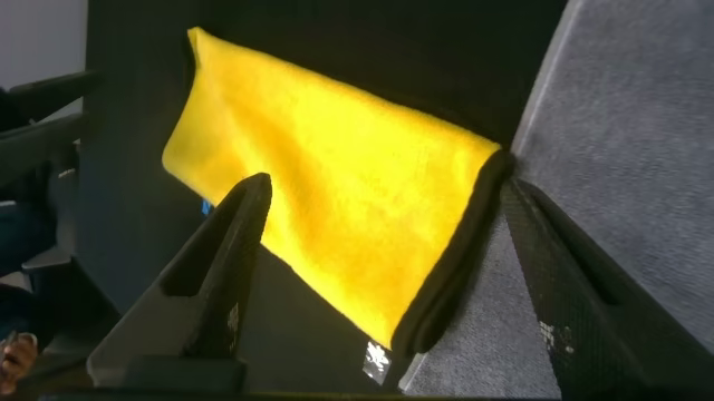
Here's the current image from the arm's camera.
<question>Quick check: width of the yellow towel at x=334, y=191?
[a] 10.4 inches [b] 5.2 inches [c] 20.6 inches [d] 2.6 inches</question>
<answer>b</answer>
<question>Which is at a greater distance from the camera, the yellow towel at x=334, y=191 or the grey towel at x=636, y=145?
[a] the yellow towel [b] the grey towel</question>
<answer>a</answer>
